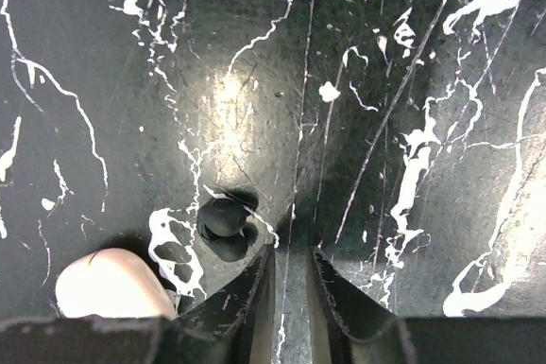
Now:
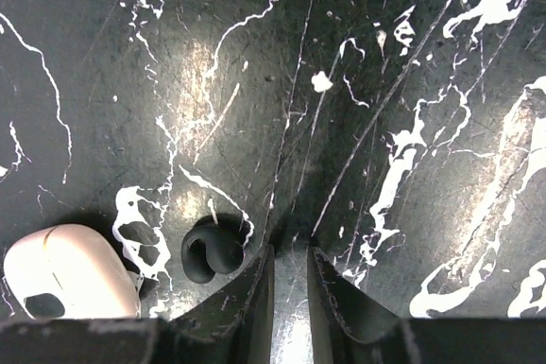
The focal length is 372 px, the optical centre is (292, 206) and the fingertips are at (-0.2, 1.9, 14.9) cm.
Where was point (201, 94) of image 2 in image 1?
[217, 116]
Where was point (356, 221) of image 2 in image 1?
[378, 224]
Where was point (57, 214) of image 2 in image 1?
[98, 240]
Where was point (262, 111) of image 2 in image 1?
[275, 126]
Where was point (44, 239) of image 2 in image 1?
[89, 263]
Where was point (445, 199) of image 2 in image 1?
[466, 194]
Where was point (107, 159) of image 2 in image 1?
[138, 185]
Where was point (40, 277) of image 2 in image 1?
[87, 297]
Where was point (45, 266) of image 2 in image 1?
[91, 287]
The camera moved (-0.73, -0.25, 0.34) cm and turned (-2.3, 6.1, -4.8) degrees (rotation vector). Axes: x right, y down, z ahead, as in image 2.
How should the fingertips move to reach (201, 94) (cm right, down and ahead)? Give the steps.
Same point in image 1: (217, 116)
Lens distortion: small
With the camera's turn undone = (217, 116) rotated by (2.3, -6.1, 4.8) degrees = (183, 89)
Shift in x = 183 - 201 = -18 px
Pixels from centre = 183 - 292 = -109 px
Depth = (focal length × move right - pixels from centre × move ahead) / shift = (372 × (-0.73) - (-109) × 0.34) / (-18) = (-271.56 - (-37.06)) / (-18) = -234.5 / (-18) = 13.0 cm
Right of the camera = (x - centre x) × depth / focal length = (201 - 292) × 13.0 / 372 = -3.2 cm
Down from the camera = (y - centre y) × depth / focal length = (94 - 206) × 13.0 / 372 = -3.9 cm
Offset = (right, down, depth) - fingertips = (-3.2, -3.9, 13.0) - (-0.2, 1.9, 14.9) = (-3.0, -5.8, -1.9) cm
Between the fingers? no
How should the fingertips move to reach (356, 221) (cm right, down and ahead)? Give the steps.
Same point in image 1: (378, 224)
Lens distortion: small
With the camera's turn undone = (378, 224) rotated by (2.3, -6.1, 4.8) degrees = (336, 214)
Shift in x = 336 - 356 = -20 px
Pixels from centre = 336 - 292 = 44 px
Depth = (focal length × move right - pixels from centre × move ahead) / shift = (372 × (-0.73) - 44 × 0.34) / (-20) = (-271.56 - 14.96) / (-20) = -286.52 / (-20) = 14.3 cm
Right of the camera = (x - centre x) × depth / focal length = (356 - 292) × 14.3 / 372 = 2.5 cm
Down from the camera = (y - centre y) × depth / focal length = (221 - 206) × 14.3 / 372 = 0.6 cm
Offset = (right, down, depth) - fingertips = (2.5, 0.6, 14.3) - (-0.2, 1.9, 14.9) = (2.7, -1.3, -0.6) cm
Between the fingers? maybe
